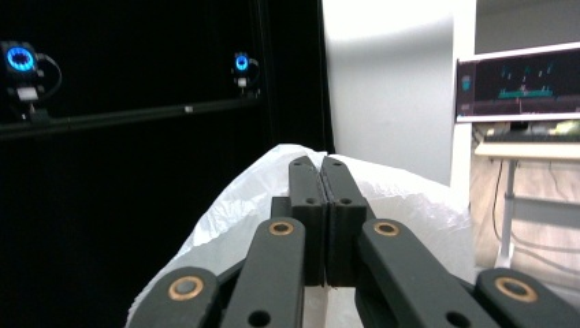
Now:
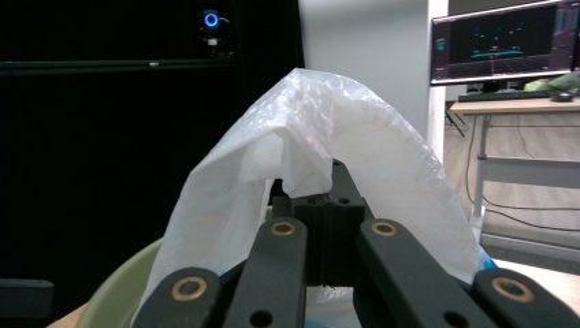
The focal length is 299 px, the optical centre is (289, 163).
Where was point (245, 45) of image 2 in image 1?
[273, 84]
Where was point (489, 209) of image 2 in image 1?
[518, 248]
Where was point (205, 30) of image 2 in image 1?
[236, 73]
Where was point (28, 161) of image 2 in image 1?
[77, 202]
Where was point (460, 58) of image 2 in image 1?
[486, 96]
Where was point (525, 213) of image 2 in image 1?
[559, 255]
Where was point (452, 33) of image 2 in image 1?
[477, 73]
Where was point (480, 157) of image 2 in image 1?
[508, 196]
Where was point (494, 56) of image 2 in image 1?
[522, 96]
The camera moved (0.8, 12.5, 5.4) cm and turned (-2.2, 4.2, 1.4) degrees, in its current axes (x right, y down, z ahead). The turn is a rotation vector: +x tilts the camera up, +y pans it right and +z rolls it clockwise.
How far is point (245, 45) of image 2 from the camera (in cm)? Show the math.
Match in image 1: (273, 84)
Lens distortion: small
Corrected for the turn = (273, 84) rotated by (2.2, -4.2, -1.4) degrees = (248, 72)
Disparity in y = 72 - 45 = 27 px
Pixels from centre = 72 - 163 = -91 px
Depth = (focal length · move down - pixels from centre · move ahead) / disparity = (299 · 12.5 - (-91) · 5.4) / 27 = (3737.5 - (-491.4)) / 27 = 4228.9 / 27 = 156.6 cm
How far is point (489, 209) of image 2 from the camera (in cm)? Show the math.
Match in image 1: (518, 248)
Lens distortion: small
Corrected for the turn = (518, 248) rotated by (2.2, -4.2, -1.4) degrees = (485, 227)
Disparity in y = 227 - 209 = 18 px
Pixels from centre = 227 - 163 = 64 px
Depth = (focal length · move down - pixels from centre · move ahead) / disparity = (299 · 12.5 - 64 · 5.4) / 18 = (3737.5 - 345.6) / 18 = 3391.9 / 18 = 188.4 cm
